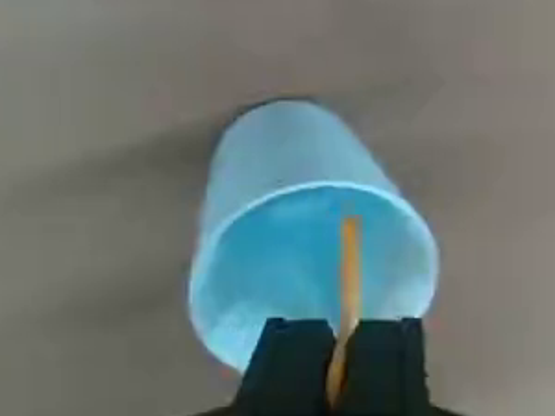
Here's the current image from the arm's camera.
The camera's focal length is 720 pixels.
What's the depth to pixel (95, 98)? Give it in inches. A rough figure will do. 11 in
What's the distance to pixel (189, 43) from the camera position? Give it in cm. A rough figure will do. 27 cm
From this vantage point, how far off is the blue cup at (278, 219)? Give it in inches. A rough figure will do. 12 in
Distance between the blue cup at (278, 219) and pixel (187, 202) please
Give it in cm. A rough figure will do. 4 cm
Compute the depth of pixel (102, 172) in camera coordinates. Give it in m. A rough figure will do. 0.29 m
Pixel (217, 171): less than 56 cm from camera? yes
